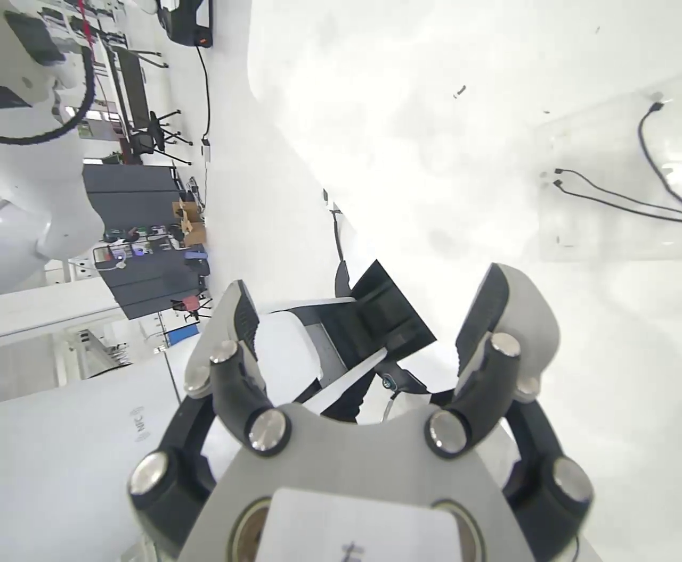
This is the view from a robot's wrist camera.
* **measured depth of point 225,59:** 2030 millimeters
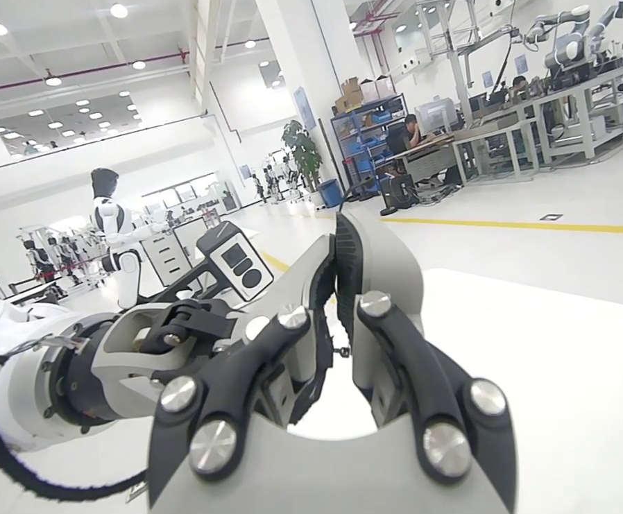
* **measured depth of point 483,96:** 3811 millimeters
